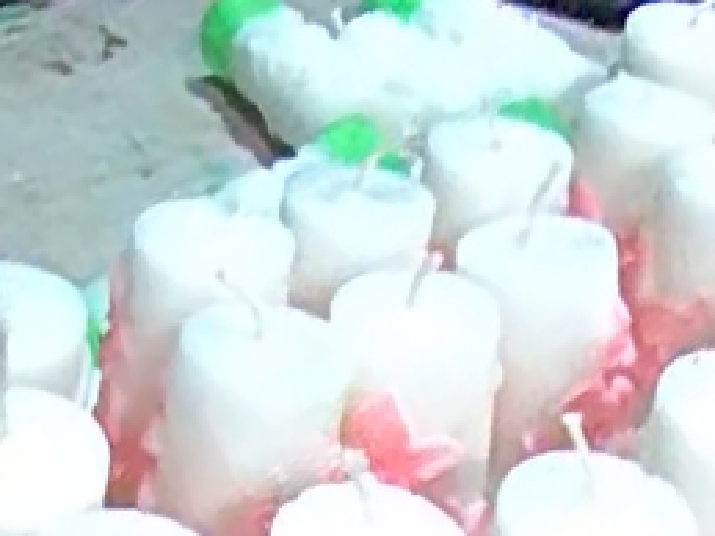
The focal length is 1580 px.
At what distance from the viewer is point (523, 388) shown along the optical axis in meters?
0.374

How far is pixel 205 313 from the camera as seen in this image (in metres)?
0.332

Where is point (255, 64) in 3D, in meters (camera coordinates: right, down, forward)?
(-0.039, -0.077, 0.604)

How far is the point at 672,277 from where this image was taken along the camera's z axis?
1.381ft

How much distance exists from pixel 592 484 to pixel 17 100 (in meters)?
0.372

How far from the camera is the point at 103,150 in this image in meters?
0.604

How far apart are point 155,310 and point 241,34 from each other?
28.6 centimetres

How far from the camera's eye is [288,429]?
12.85 inches

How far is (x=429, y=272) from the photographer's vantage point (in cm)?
35.6

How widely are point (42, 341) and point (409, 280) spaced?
0.281 feet

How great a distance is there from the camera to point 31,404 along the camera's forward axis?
0.976 ft

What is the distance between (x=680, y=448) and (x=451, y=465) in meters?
0.047

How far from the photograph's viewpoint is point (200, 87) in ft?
2.117

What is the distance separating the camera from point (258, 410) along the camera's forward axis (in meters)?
0.326

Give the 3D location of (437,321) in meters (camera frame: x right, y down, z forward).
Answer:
(0.017, 0.012, 0.349)

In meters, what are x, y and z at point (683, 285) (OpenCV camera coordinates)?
(0.081, 0.005, 0.419)
